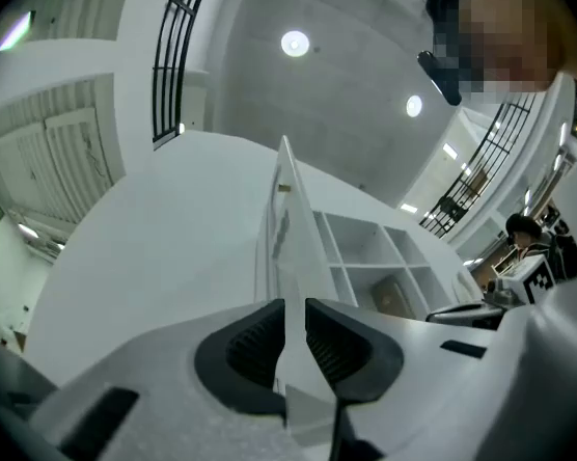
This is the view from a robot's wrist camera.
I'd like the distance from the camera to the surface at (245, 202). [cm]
103.1 cm
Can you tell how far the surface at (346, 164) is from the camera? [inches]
186.3 in
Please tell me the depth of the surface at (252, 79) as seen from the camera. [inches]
114.7 in
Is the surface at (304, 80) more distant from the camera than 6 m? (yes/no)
no
